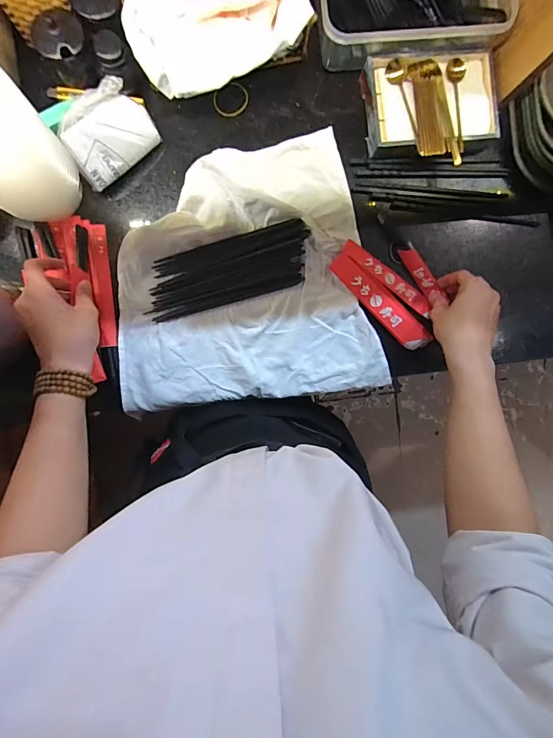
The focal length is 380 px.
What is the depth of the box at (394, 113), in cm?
53.3
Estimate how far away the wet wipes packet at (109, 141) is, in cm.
48.4
